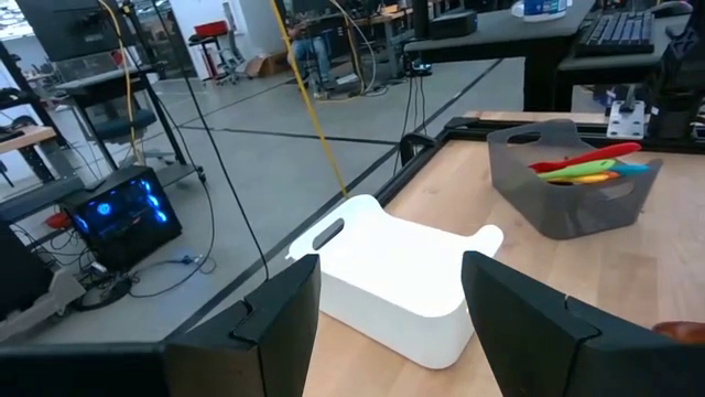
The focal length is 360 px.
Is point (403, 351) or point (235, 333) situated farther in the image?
point (403, 351)

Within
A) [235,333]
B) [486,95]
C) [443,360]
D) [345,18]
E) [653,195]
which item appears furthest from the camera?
[345,18]

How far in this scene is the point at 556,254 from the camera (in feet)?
1.379

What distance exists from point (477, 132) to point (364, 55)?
15.962ft

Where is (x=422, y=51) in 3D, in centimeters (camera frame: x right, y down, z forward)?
(20.4, -45.9, 108.2)

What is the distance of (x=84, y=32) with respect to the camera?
86.22 inches

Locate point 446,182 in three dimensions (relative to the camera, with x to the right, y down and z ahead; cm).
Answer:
(15.6, -3.3, 61.0)

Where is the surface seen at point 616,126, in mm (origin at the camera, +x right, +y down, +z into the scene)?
(462, -134, 625)

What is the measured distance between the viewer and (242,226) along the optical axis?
227.6 cm

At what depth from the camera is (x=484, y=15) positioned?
1.254m

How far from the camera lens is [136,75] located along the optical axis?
2.493m

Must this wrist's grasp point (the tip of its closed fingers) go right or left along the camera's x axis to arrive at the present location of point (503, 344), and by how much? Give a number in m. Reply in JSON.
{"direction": "right", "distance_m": 0.024}

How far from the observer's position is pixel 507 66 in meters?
4.205

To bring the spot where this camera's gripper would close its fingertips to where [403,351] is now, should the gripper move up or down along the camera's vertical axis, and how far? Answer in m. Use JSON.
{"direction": "down", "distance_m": 0.120}

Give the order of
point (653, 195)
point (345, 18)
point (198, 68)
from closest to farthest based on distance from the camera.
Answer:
point (653, 195) → point (345, 18) → point (198, 68)

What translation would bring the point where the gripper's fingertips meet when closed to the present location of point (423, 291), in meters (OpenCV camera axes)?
(0.067, 0.082, 0.295)

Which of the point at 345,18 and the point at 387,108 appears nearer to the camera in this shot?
the point at 387,108

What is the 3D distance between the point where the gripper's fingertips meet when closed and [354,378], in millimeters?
264

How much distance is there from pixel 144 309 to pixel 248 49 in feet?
17.737

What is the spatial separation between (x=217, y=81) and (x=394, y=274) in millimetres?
6889

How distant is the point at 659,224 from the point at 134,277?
7.469 ft

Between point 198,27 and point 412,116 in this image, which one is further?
point 198,27

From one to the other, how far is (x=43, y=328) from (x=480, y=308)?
2340mm

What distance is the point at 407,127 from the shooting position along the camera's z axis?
10.872 ft

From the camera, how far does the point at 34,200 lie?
1.782 m

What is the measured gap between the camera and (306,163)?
300.7 cm

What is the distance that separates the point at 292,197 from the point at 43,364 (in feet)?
8.323
